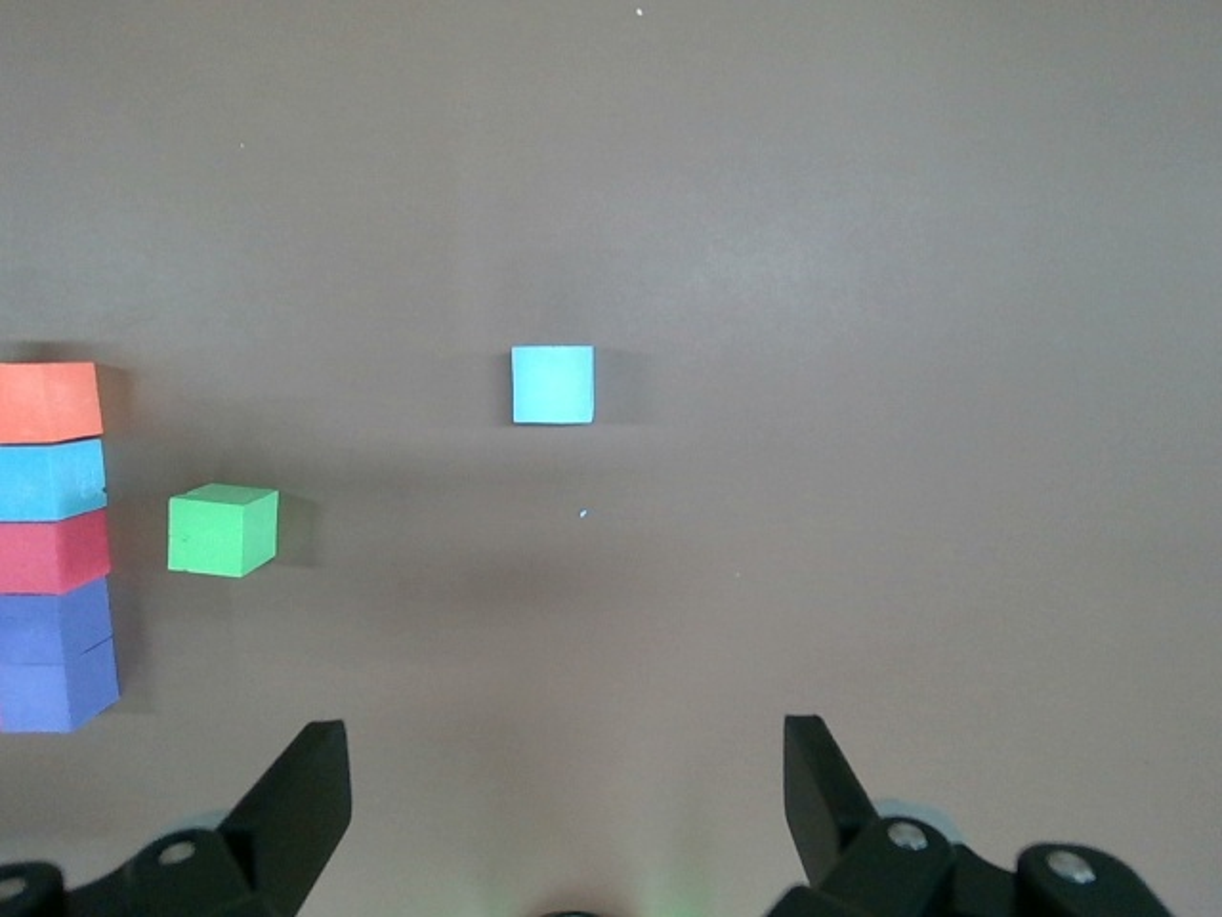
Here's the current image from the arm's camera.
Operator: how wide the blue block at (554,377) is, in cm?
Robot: roughly 6.2 centimetres
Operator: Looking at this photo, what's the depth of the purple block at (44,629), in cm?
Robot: roughly 59.9 centimetres
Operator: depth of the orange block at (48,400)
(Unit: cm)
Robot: roughly 57.4 centimetres
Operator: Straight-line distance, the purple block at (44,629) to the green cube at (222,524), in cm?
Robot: roughly 17.9 centimetres
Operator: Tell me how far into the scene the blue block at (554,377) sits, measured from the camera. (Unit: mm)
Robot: roughly 567 millimetres
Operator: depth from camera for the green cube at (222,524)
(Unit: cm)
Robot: roughly 58.3 centimetres
